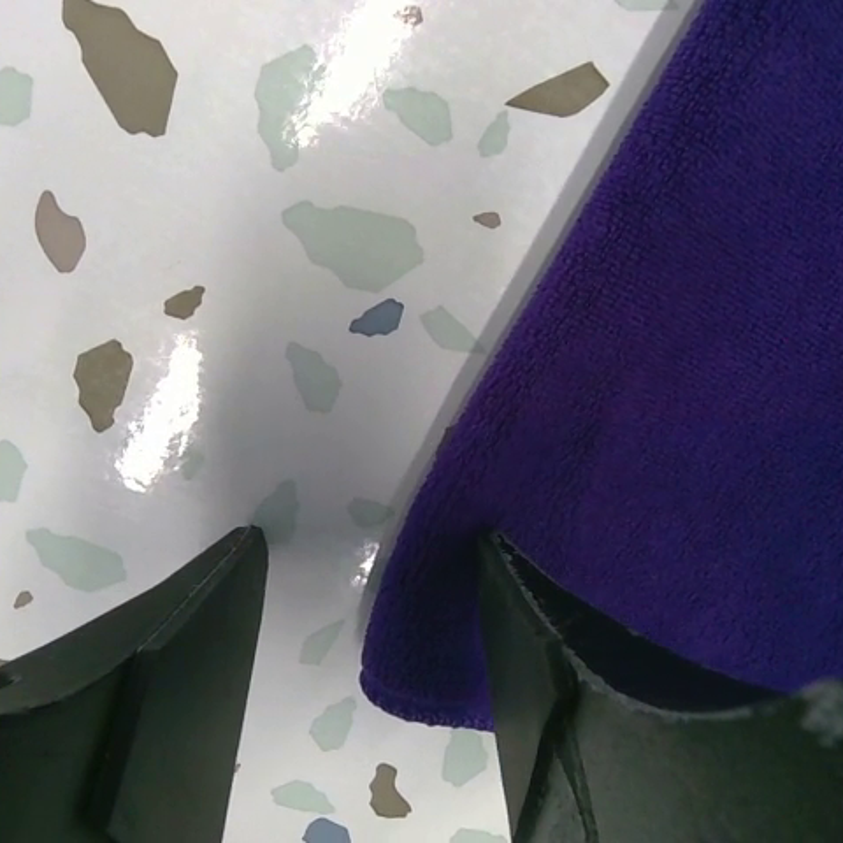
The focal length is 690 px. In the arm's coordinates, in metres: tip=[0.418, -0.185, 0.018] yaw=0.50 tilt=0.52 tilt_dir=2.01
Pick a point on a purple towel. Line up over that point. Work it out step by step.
Purple towel: pixel (708, 425)
Going straight down, the gripper lands at: (368, 530)
Error right in the image ≈ 0.072 m
Error up in the image ≈ 0.026 m
Image right, in the arm's axes = (cos(yaw), sin(yaw)) = (cos(0.50), sin(0.50)) = (0.878, 0.479)
Image up, in the arm's axes = (-sin(yaw), cos(yaw)) = (-0.479, 0.878)
Move = error right × image right + error up × image up = 0.072 × (0.878, 0.479) + 0.026 × (-0.479, 0.878) = (0.051, 0.057) m
New position = tip + move = (0.418, -0.185) + (0.051, 0.057) = (0.469, -0.128) m
Distance to move = √(0.051² + 0.057²) = 0.076 m
Lined up to begin with (within 0.02 m)? 0.076 ≥ 0.02, so no
